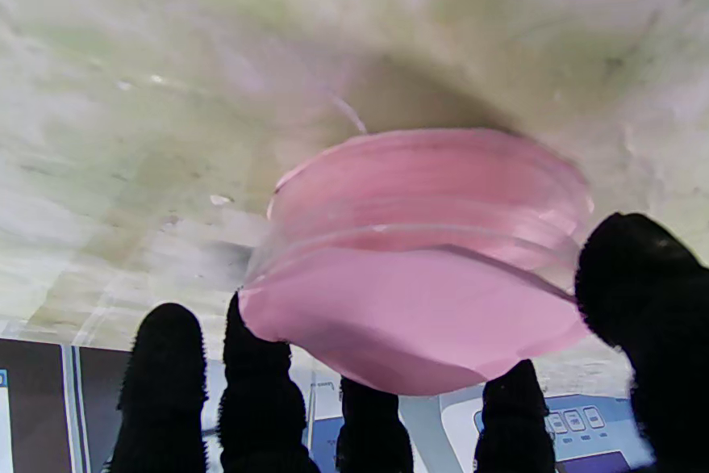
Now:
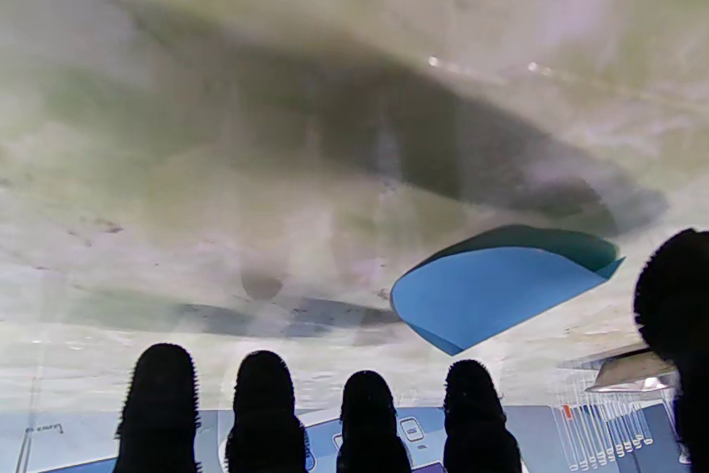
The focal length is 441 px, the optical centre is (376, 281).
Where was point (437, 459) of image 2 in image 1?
[616, 449]
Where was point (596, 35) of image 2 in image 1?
out of view
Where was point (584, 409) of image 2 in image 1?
out of view
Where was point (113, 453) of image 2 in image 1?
hidden
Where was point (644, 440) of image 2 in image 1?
out of view
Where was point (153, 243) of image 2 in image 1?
hidden
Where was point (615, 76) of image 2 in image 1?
out of view
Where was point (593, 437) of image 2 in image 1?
out of view
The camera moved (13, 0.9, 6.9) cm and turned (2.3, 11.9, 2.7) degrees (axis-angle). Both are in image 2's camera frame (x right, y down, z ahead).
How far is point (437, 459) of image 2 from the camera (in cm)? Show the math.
Same point in image 1: (616, 449)
Lens distortion: small
With the camera's turn undone = (616, 449) rotated by (-2.3, -11.9, -2.7) degrees = (518, 445)
Disparity in x = 518 - 437 = 81 px
Pixels from centre = 518 - 376 = 142 px
Depth = (focal length · move right - pixels from centre · move ahead) / disparity = (441 · 13 - 142 · 6.9) / 81 = (5733 - 979.8) / 81 = 4753.2 / 81 = 58.7 cm
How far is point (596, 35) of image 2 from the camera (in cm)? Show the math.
Same point in image 1: out of view, so can't triangulate
Estimated depth ≈ 6.4 cm
